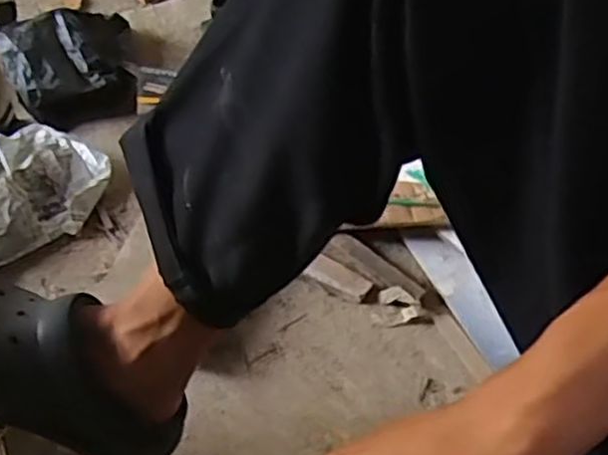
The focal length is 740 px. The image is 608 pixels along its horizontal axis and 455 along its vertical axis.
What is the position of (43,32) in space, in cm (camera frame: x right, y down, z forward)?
(-36.0, -27.2, 97.7)

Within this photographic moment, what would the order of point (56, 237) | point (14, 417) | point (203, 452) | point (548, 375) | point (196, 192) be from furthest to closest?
point (56, 237) → point (203, 452) → point (14, 417) → point (196, 192) → point (548, 375)

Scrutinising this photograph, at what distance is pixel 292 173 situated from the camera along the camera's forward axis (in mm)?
441

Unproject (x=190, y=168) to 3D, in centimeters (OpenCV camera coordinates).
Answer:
(-7.4, -3.9, 47.7)

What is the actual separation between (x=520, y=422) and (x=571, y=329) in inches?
1.70

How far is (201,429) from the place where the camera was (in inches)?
29.03

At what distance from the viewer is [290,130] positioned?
1.389 feet

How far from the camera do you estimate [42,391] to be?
1.756 feet

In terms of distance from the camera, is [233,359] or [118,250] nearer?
[233,359]

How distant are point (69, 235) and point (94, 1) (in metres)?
0.591

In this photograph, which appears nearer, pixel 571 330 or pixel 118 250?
pixel 571 330

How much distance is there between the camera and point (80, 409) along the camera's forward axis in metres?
0.556

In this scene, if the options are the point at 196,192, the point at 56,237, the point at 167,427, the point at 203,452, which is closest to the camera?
the point at 196,192

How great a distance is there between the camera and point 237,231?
0.468 meters

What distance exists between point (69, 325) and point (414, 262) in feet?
1.466

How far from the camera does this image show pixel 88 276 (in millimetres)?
846

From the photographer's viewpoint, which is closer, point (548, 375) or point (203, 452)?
point (548, 375)

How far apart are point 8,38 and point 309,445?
683mm

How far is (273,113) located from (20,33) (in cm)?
70.0

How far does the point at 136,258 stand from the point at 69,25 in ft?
1.250

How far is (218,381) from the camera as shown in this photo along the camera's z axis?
0.775 meters

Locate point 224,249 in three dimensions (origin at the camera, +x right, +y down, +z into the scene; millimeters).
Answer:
(-52, 14, 476)

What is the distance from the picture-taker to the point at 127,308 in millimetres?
538
